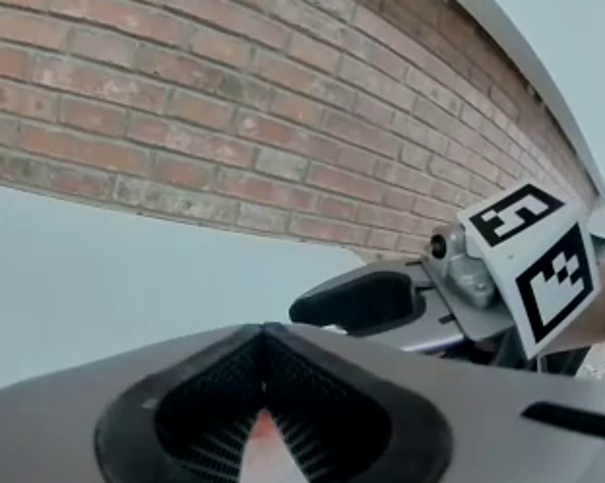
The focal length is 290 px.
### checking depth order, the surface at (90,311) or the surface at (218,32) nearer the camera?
Between the surface at (218,32) and the surface at (90,311), the nearer to the camera turns out to be the surface at (90,311).

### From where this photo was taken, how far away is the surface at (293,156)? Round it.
The distance between the lens and the surface at (293,156) is 59 cm.

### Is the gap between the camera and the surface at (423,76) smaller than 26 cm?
no

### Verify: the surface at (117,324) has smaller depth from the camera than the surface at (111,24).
yes

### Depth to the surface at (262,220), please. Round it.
The camera's distance to the surface at (262,220) comes out to 62 cm.

